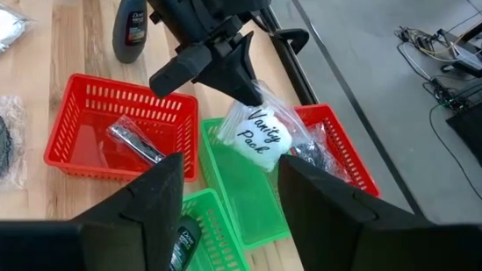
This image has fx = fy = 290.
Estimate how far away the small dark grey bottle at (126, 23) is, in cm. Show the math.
Real size ≈ 4.2 cm
Opposite edges: (114, 23), (147, 25)
Apparent size = √((147 − 114)² + (25 − 23)²) = 33 px
Depth = focal length × real size ÷ apparent size = 290 × 4.2 ÷ 33 = 36.9 cm
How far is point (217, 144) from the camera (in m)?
0.398
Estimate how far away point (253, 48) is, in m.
0.554
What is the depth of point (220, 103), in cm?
45.2
